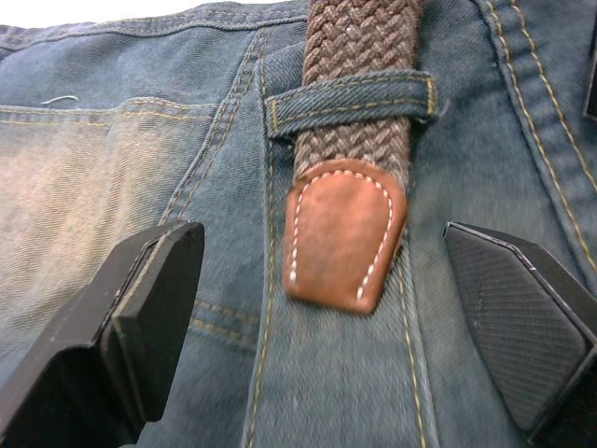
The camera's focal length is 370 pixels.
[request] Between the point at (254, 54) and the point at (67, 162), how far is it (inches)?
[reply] 3.8 in
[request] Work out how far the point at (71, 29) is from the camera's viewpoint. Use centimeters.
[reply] 19.8 cm
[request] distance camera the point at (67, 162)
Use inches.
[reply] 6.4 in
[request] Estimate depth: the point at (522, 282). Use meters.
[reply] 0.070 m
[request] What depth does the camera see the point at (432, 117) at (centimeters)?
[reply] 11.0 cm
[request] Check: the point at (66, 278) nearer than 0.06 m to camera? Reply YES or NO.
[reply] NO
